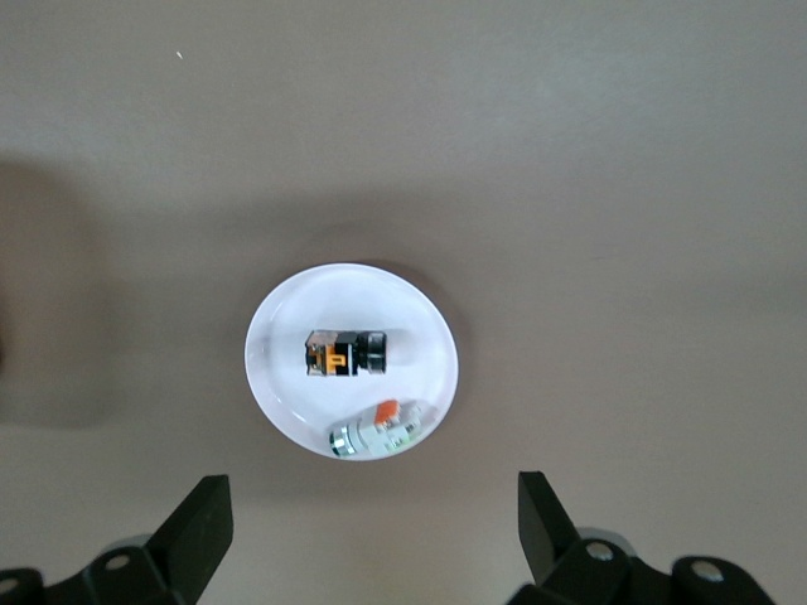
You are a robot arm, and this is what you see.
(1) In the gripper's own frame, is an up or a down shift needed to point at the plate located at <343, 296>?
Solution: up
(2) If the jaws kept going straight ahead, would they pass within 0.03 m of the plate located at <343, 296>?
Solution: no
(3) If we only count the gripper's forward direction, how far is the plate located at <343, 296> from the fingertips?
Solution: 25.9 cm
